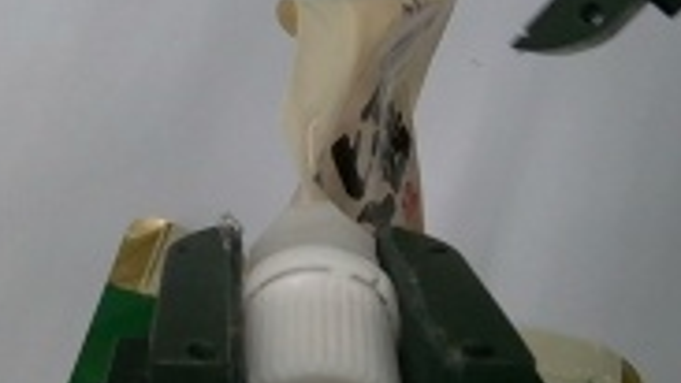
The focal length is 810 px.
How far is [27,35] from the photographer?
0.332m

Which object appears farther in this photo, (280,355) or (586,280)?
(586,280)

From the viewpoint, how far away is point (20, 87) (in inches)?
12.62

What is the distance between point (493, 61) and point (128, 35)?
147 millimetres

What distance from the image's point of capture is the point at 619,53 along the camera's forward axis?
33.3cm

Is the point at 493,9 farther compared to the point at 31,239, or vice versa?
the point at 493,9

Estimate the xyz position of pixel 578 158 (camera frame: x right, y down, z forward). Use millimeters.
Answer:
(85, -12, 311)

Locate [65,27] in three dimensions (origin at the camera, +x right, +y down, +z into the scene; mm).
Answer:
(-117, -69, 335)

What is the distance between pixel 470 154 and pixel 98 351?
0.154 m

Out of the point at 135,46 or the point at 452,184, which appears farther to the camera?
the point at 135,46

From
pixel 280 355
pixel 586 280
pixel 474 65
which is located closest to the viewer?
pixel 280 355

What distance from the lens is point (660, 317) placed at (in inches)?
11.16

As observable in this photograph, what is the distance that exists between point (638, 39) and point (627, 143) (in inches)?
1.89

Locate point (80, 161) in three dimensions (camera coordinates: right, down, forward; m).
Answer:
(-0.102, -0.012, 0.306)

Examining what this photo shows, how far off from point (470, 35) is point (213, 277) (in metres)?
0.261

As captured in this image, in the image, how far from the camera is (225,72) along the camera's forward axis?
12.82 inches

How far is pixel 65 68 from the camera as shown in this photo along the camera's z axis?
325 millimetres

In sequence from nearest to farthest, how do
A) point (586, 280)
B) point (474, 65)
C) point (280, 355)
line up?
point (280, 355) < point (586, 280) < point (474, 65)

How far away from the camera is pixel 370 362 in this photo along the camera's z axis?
8.4 cm

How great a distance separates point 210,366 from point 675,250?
25.3 cm

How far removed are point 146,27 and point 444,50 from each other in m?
0.122

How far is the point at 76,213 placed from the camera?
29.5 cm

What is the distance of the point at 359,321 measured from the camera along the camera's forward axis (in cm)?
8.8
